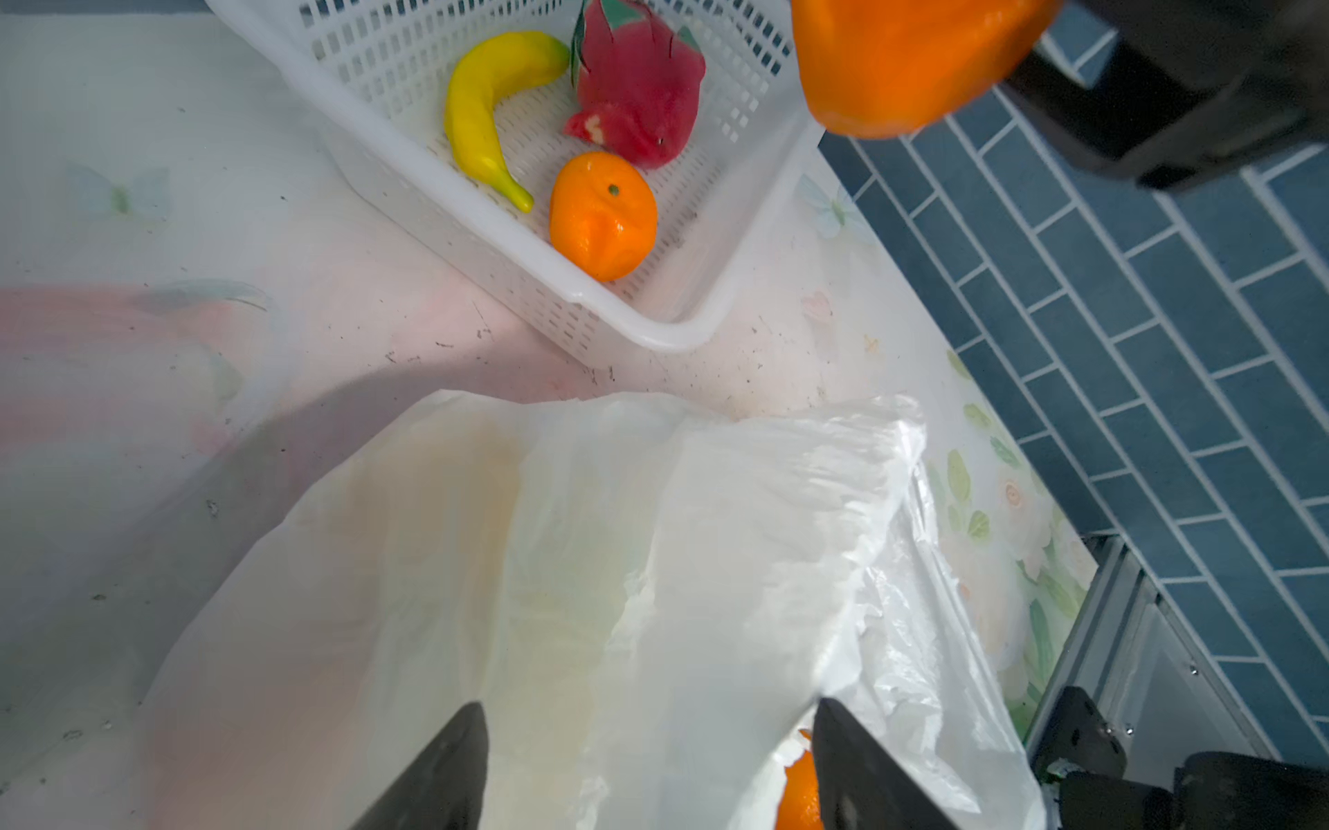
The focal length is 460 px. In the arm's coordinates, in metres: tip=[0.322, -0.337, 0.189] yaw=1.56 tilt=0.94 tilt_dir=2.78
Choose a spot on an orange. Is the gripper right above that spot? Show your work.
Orange: at (602, 205)
Going straight down, the gripper lands at: (509, 674)
Gap right in the picture ≈ 0.016 m
Gap up in the picture ≈ 0.245 m
Picture right, in the arm's axes = (cos(yaw), sin(yaw)) = (cos(1.56), sin(1.56)) = (0.011, 1.000)
Picture up, in the arm's axes = (-sin(yaw), cos(yaw)) = (-1.000, 0.011)
Move = gap right · picture right + gap up · picture up = 0.016 · (0.011, 1.000) + 0.245 · (-1.000, 0.011) = (-0.245, 0.019) m
Goal = tip + move = (0.322, -0.337) + (-0.245, 0.019) = (0.077, -0.318) m
Distance to move = √((-0.245)² + 0.019²) = 0.246 m
Lined up (within 0.02 m)? 0.246 ≥ 0.02, so no
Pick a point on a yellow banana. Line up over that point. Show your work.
Yellow banana: at (514, 61)
Going straight down, the gripper lands at: (509, 674)
Gap right in the picture ≈ -0.045 m
Gap up in the picture ≈ 0.361 m
Picture right, in the arm's axes = (cos(yaw), sin(yaw)) = (cos(1.56), sin(1.56)) = (0.011, 1.000)
Picture up, in the arm's axes = (-sin(yaw), cos(yaw)) = (-1.000, 0.011)
Move = gap right · picture right + gap up · picture up = -0.045 · (0.011, 1.000) + 0.361 · (-1.000, 0.011) = (-0.361, -0.041) m
Goal = tip + move = (0.322, -0.337) + (-0.361, -0.041) = (-0.039, -0.378) m
Distance to move = √((-0.361)² + (-0.041)²) = 0.363 m
Lined up to begin with (within 0.02 m)? 0.363 ≥ 0.02, so no
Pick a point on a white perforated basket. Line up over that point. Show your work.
White perforated basket: at (362, 56)
Going straight down, the gripper lands at: (509, 674)
Gap right in the picture ≈ -0.122 m
Gap up in the picture ≈ 0.301 m
Picture right, in the arm's axes = (cos(yaw), sin(yaw)) = (cos(1.56), sin(1.56)) = (0.011, 1.000)
Picture up, in the arm's axes = (-sin(yaw), cos(yaw)) = (-1.000, 0.011)
Move = gap right · picture right + gap up · picture up = -0.122 · (0.011, 1.000) + 0.301 · (-1.000, 0.011) = (-0.302, -0.119) m
Goal = tip + move = (0.322, -0.337) + (-0.302, -0.119) = (0.020, -0.456) m
Distance to move = √((-0.302)² + (-0.119)²) = 0.325 m
Lined up to begin with (within 0.02 m)? 0.325 ≥ 0.02, so no
